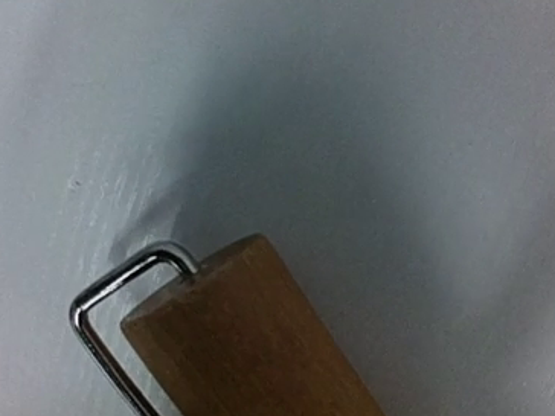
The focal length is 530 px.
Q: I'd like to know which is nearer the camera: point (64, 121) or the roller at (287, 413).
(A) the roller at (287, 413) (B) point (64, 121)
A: A
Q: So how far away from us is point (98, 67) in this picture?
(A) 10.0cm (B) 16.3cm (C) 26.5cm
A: A
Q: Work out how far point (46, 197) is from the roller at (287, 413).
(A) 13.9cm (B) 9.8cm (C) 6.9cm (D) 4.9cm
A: C
